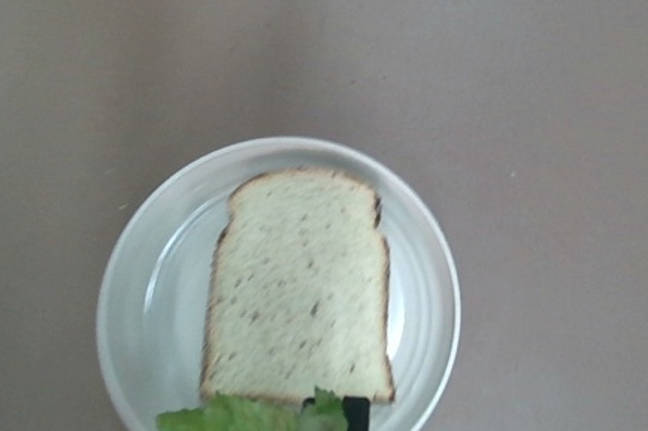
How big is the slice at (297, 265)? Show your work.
True span ~ 13.2 cm
Opposite edges: (297, 169), (297, 403)
Span in pixels = 403 - 169 = 234 px
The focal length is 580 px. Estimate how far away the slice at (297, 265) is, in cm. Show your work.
Distance from the camera = focal length * true span / span in pixels = 580 * 13.2 / 234 = 32.7 cm
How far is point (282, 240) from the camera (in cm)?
33.1
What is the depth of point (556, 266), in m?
0.353
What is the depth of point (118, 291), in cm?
31.9
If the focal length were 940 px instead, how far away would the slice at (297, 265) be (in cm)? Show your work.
Distance from the camera = focal length * true span / span in pixels = 940 * 13.2 / 234 = 53.0 cm
